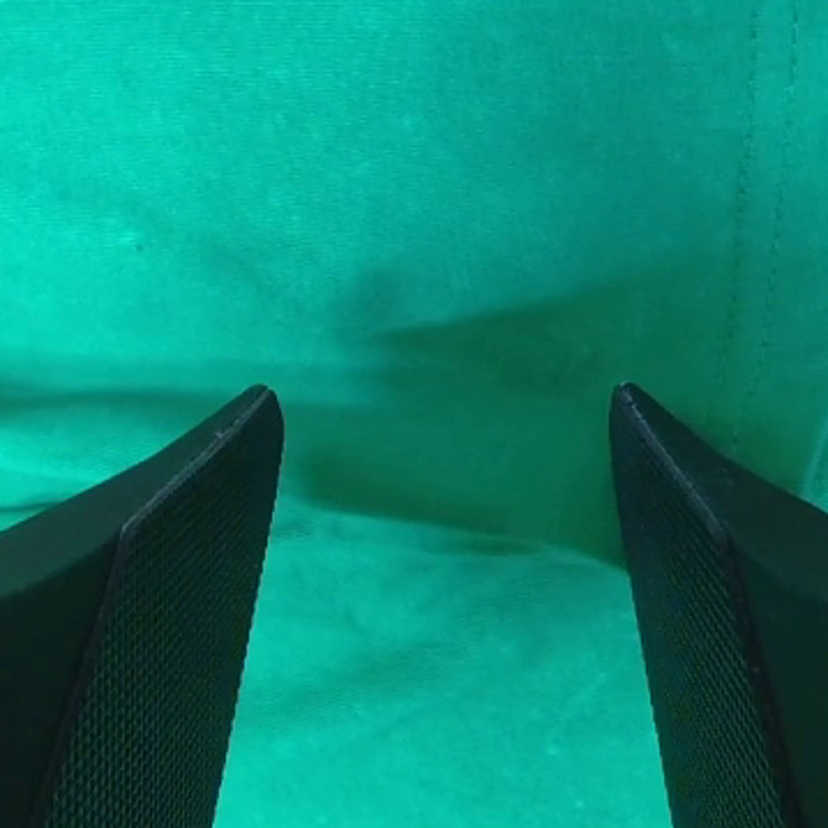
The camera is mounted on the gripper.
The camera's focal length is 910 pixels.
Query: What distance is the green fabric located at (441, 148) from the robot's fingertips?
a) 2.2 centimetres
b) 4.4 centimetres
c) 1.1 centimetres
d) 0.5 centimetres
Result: b
